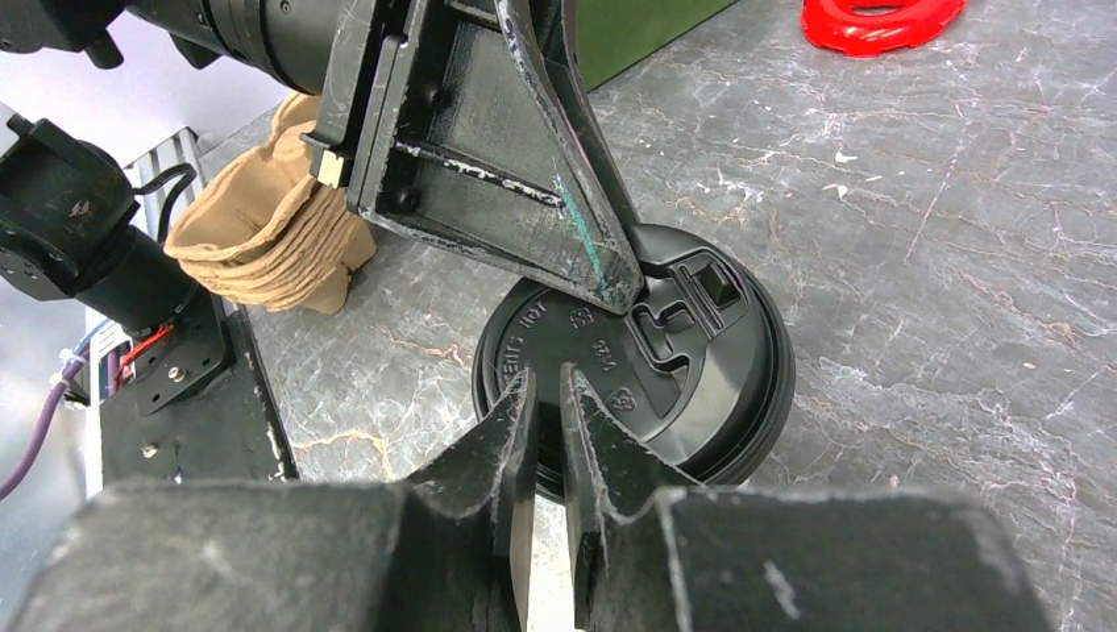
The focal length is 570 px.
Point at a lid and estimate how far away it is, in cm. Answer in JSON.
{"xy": [684, 362], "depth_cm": 14.7}
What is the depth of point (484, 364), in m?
0.169
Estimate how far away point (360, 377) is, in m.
0.347
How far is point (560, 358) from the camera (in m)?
0.162
